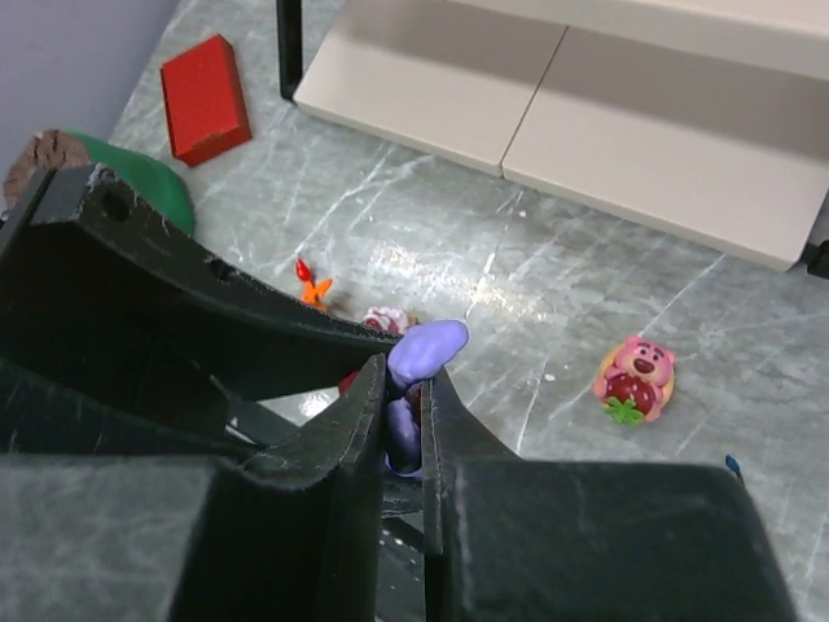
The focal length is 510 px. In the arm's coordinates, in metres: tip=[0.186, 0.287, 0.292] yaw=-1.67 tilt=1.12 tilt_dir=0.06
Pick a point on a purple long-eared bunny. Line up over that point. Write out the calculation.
Purple long-eared bunny: pixel (428, 346)
Where the gripper would land: (531, 404)
Offset right in the picture ≈ 0.014 m (as if seen from straight overhead; perspective puts the point's pixel left of the landing spot)
Offset up in the picture ≈ 0.004 m
Picture right, in the arm's axes = (cos(yaw), sin(yaw)) = (cos(-1.67), sin(-1.67)) = (-0.099, -0.995)
Picture up, in the arm's axes = (-sin(yaw), cos(yaw)) = (0.995, -0.099)
Move = offset right × picture right + offset up × picture up = 0.014 × (-0.099, -0.995) + 0.004 × (0.995, -0.099) = (0.003, -0.014) m
Target = tip + move = (0.186, 0.287) + (0.003, -0.014) = (0.189, 0.273) m
Length of the move = √(0.003² + (-0.014)²) = 0.014 m
Lined up before moving (within 0.02 m)? 0.014 < 0.02, so yes
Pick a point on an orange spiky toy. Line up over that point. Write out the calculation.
Orange spiky toy: pixel (315, 290)
Where the gripper would land: (531, 404)
Offset right in the picture ≈ -0.181 m
Offset up in the picture ≈ 0.101 m
Picture right, in the arm's axes = (cos(yaw), sin(yaw)) = (cos(-1.67), sin(-1.67)) = (-0.099, -0.995)
Picture up, in the arm's axes = (-sin(yaw), cos(yaw)) = (0.995, -0.099)
Move = offset right × picture right + offset up × picture up = -0.181 × (-0.099, -0.995) + 0.101 × (0.995, -0.099) = (0.118, 0.170) m
Target = tip + move = (0.186, 0.287) + (0.118, 0.170) = (0.304, 0.457) m
Length of the move = √(0.118² + 0.170²) = 0.207 m
Lined up before moving (within 0.02 m)? 0.207 ≥ 0.02, so no
